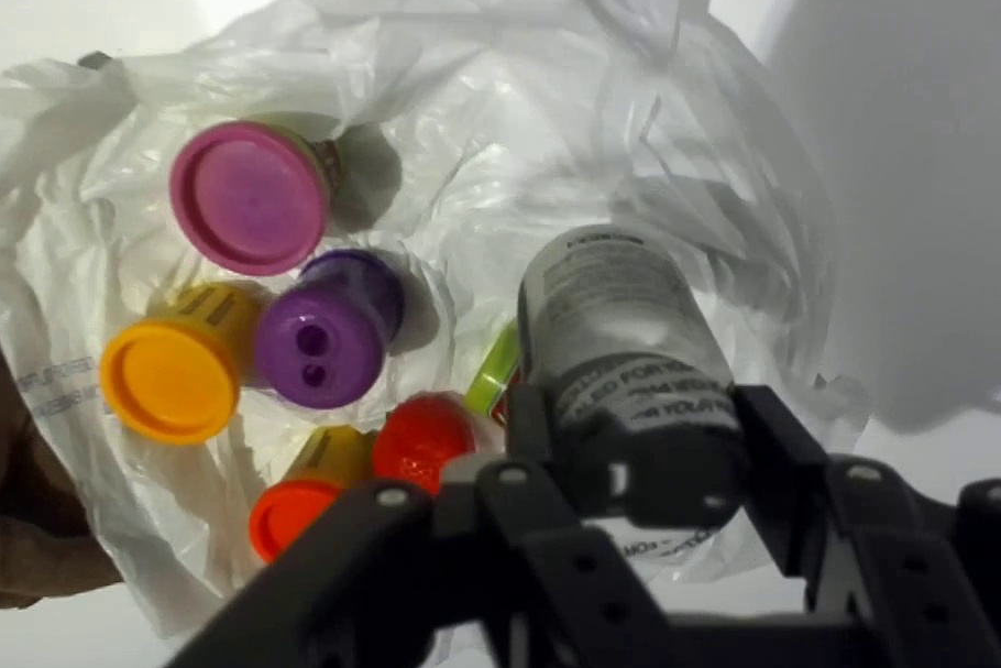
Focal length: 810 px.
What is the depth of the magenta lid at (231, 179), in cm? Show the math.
Real size: about 5.0 cm
Opposite edges: (191, 139), (307, 255)
Apparent size = sqrt((307 - 191)^2 + (255 - 139)^2) = 164 px
Depth = focal length * real size / apparent size = 810 * 5.0 / 164 = 24.7 cm
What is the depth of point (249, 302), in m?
0.334
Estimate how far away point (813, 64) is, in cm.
27.6
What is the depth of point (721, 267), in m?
0.296
